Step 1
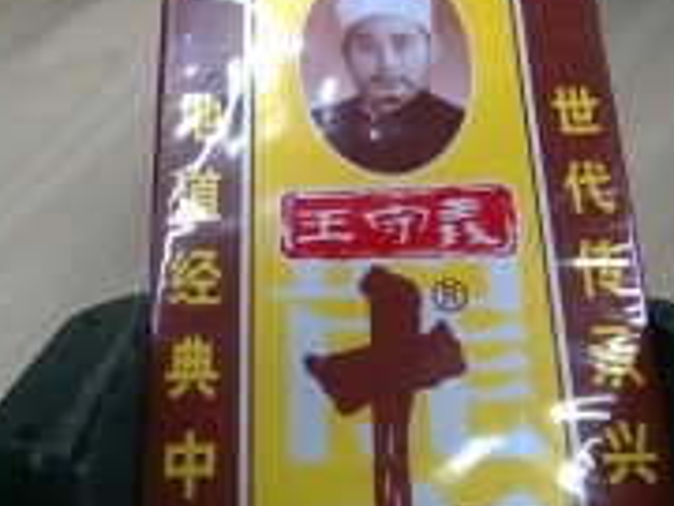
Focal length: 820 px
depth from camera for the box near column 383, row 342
Roughly 8.2 centimetres.
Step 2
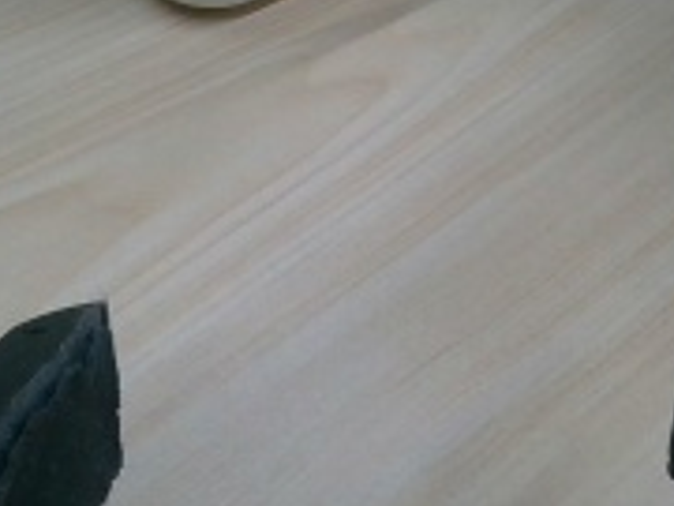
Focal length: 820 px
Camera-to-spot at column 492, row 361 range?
Depth: 17.8 centimetres.
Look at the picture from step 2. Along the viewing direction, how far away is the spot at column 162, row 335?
17.7 centimetres.
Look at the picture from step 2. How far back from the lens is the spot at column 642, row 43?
The camera is 25.4 centimetres from the spot at column 642, row 43.
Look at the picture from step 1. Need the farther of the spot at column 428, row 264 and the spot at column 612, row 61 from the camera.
The spot at column 612, row 61, it's more distant.
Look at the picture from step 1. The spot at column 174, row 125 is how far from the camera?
9.1 centimetres.
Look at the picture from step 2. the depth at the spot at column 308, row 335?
Approximately 17.9 centimetres.
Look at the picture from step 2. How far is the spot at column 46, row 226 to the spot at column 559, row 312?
That's roughly 12.2 centimetres.
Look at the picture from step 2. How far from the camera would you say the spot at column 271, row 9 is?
Approximately 25.3 centimetres.
